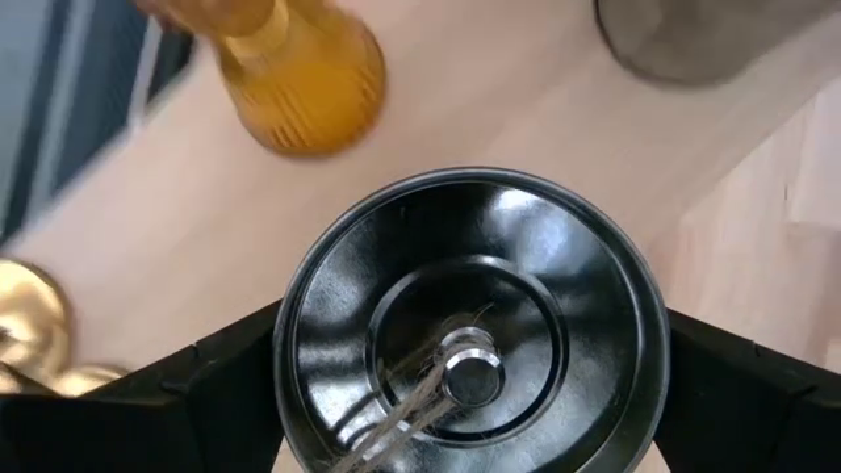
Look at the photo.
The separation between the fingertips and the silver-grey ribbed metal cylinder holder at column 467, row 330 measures 3 cm.
